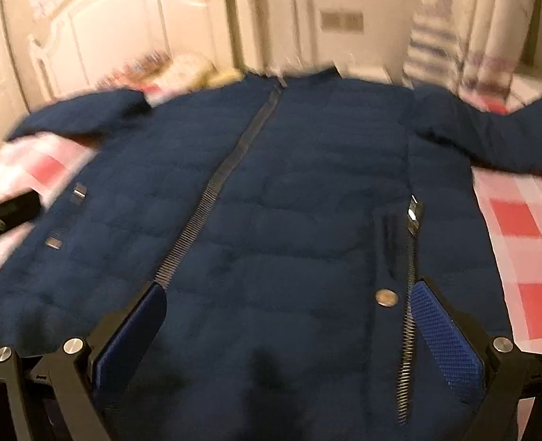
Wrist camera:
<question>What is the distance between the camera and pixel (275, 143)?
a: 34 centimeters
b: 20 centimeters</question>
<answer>a</answer>
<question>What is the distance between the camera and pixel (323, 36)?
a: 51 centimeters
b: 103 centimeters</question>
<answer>b</answer>
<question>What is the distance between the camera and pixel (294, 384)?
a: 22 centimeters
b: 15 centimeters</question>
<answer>b</answer>
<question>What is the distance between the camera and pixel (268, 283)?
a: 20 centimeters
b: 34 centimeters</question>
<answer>a</answer>
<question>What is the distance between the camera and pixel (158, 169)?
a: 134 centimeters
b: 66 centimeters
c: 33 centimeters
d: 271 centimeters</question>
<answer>c</answer>
